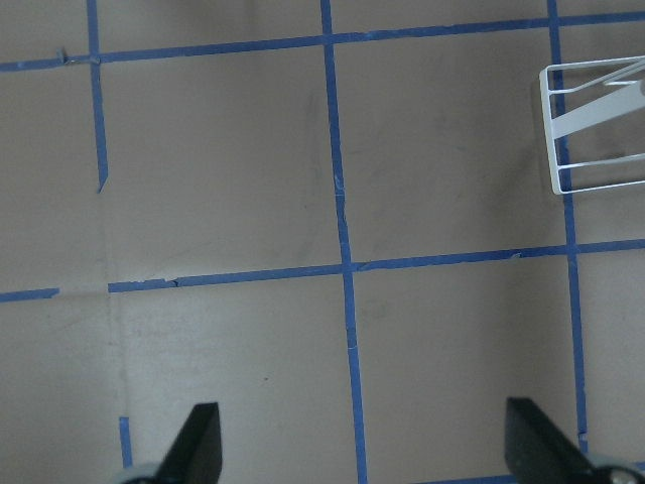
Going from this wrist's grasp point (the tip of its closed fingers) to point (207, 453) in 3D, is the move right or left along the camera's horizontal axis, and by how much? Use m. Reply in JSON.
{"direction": "left", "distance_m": 0.044}

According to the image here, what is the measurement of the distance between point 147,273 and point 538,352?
1.383ft

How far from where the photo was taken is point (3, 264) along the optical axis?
0.491 meters

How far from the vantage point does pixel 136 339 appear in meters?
0.494

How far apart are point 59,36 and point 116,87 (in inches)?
3.15

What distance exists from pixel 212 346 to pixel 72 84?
0.312m

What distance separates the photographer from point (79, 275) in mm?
492

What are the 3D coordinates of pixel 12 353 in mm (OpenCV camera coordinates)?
(-330, 118, 493)

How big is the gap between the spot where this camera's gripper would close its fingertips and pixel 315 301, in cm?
33.5

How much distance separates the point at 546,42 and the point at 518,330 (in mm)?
305

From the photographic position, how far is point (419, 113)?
1.616ft

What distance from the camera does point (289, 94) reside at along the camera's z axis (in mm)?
492

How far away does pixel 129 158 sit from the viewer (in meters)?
0.491

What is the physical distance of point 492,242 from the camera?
0.495 meters

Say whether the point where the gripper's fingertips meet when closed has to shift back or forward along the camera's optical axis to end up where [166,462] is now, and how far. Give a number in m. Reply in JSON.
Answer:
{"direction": "back", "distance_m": 0.048}

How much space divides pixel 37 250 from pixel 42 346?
10.1cm

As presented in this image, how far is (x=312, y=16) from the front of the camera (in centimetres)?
49.1

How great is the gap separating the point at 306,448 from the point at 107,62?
45.8 cm

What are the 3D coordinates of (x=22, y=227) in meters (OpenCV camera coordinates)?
(-0.317, -0.016, 0.491)

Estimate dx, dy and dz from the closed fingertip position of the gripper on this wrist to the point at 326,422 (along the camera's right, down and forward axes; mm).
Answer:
(-10, 134, 337)

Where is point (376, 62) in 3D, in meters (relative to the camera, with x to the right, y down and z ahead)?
(0.054, -0.189, 0.492)

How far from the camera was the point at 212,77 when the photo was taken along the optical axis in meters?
0.491
